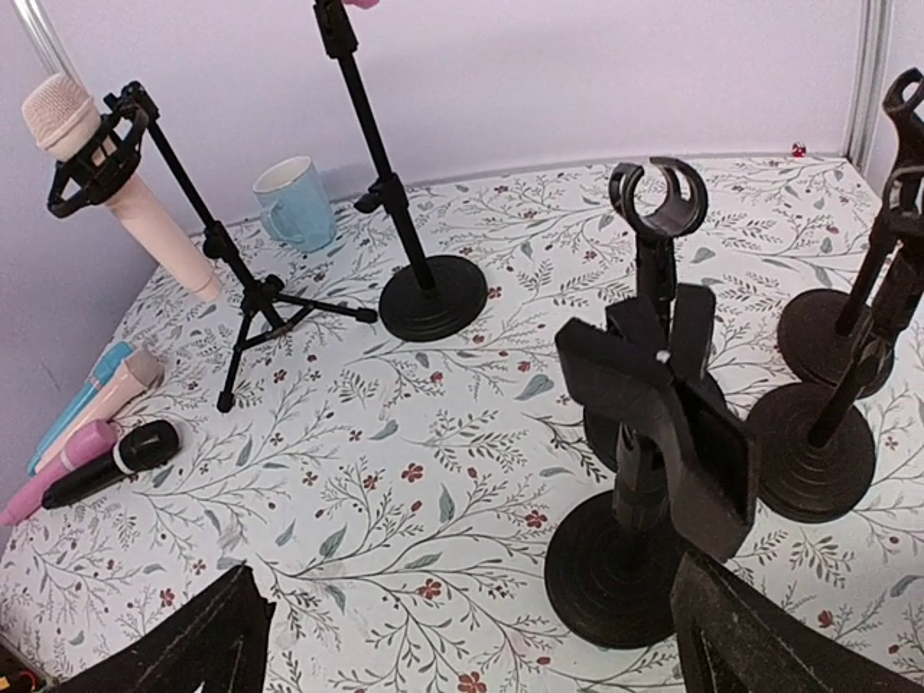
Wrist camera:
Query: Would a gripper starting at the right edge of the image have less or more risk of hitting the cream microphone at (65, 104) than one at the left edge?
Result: less
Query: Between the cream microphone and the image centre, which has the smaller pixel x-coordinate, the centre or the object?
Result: the object
